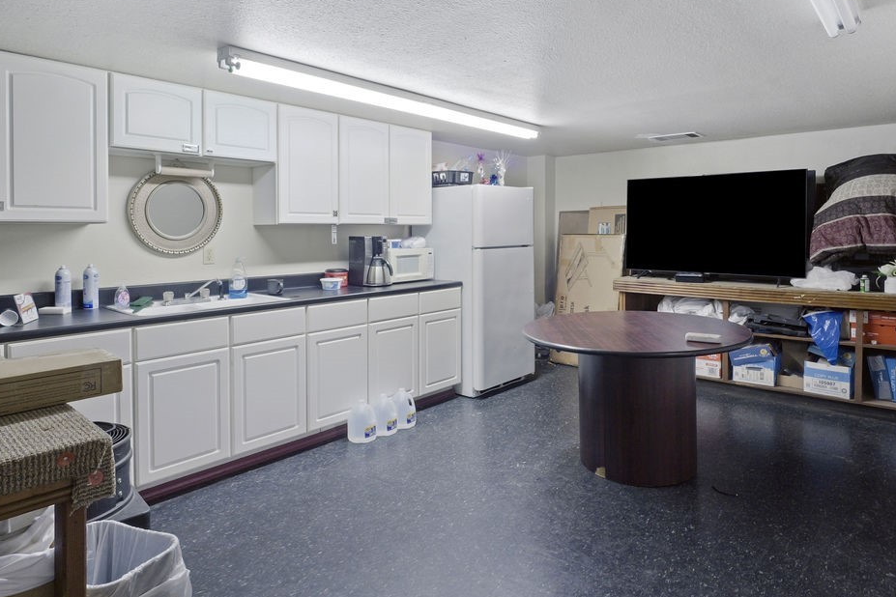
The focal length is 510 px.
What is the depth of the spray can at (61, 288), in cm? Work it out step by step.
Opposite edges: (63, 265), (63, 309)
Physical size ≈ 22.8 cm
Apparent size = 309 - 265 = 44 px
Depth = focal length * physical size / apparent size = 510 * 22.8 / 44 = 264.3 cm
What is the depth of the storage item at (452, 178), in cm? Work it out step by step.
Opposite edges: (431, 178), (473, 176)
Physical size ≈ 35.9 cm
Apparent size = sqrt((473 - 431)^2 + (178 - 176)^2) = 42 px
Depth = focal length * physical size / apparent size = 510 * 35.9 / 42 = 435.9 cm
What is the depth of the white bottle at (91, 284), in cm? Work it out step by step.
Opposite edges: (90, 263), (90, 309)
Physical size ≈ 24.3 cm
Apparent size = 309 - 263 = 46 px
Depth = focal length * physical size / apparent size = 510 * 24.3 / 46 = 269.4 cm
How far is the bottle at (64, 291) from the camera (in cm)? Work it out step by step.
Opposite edges: (64, 265), (64, 310)
Physical size ≈ 23.3 cm
Apparent size = 310 - 265 = 45 px
Depth = focal length * physical size / apparent size = 510 * 23.3 / 45 = 264.1 cm
